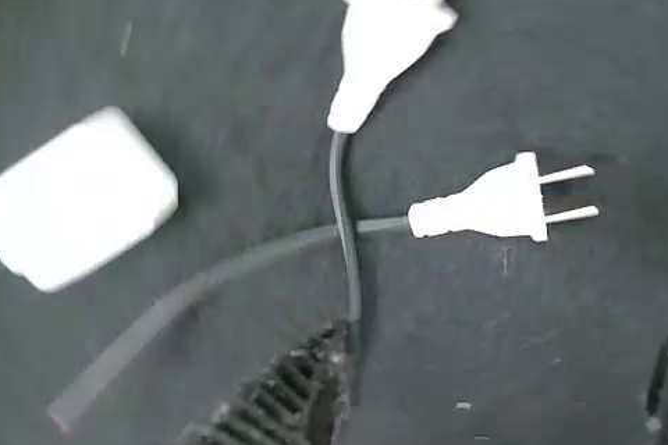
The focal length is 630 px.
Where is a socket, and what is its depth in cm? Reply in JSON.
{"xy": [74, 199], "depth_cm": 17.2}
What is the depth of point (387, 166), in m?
0.181
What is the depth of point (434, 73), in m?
0.169
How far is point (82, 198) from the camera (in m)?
0.172
